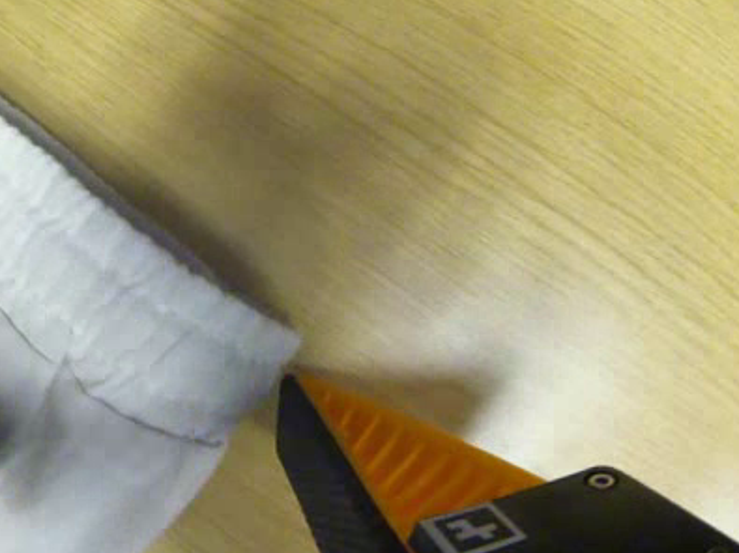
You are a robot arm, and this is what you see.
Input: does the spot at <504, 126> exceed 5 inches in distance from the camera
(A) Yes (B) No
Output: (A) Yes
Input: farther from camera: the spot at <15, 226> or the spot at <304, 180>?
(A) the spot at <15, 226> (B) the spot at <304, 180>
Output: (B) the spot at <304, 180>
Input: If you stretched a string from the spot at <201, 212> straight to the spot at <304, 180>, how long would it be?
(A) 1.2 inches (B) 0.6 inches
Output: (A) 1.2 inches
